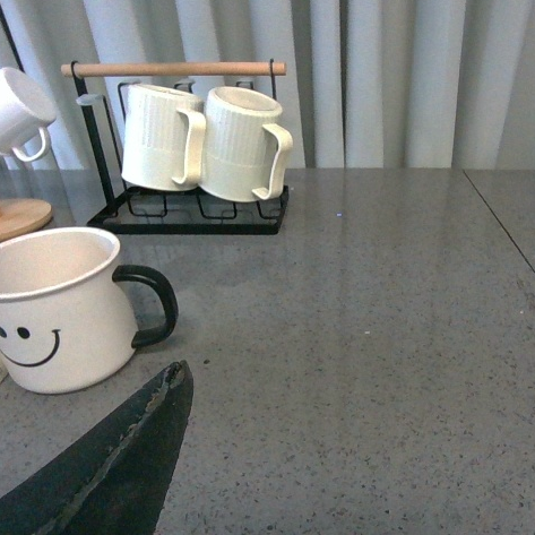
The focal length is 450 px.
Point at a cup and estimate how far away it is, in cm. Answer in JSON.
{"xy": [57, 309], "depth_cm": 27.1}
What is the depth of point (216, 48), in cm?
65.4
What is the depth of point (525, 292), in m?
0.413
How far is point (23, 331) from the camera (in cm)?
26.9
